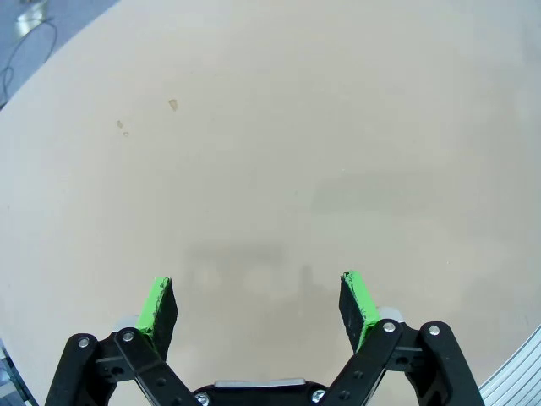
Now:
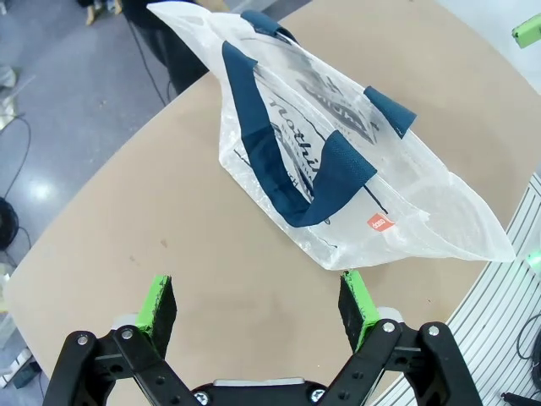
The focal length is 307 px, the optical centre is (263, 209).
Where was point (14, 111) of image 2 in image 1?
[43, 15]
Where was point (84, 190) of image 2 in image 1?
[82, 31]
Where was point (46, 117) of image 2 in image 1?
[75, 19]
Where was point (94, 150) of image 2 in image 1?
hidden
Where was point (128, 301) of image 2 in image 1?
[100, 181]
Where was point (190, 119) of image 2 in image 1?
out of view
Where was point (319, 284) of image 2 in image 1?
[420, 200]
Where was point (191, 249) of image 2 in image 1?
[218, 107]
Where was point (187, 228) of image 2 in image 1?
[217, 77]
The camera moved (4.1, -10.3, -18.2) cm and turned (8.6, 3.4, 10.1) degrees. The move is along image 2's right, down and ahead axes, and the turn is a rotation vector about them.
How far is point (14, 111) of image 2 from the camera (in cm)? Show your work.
Match in image 1: (43, 15)
Lens distortion: too large to triangulate
Depth by eye ≈ 157.1 cm
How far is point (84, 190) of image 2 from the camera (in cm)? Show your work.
Match in image 1: (82, 31)
Lens distortion: too large to triangulate
Depth by eye ≈ 49.4 cm
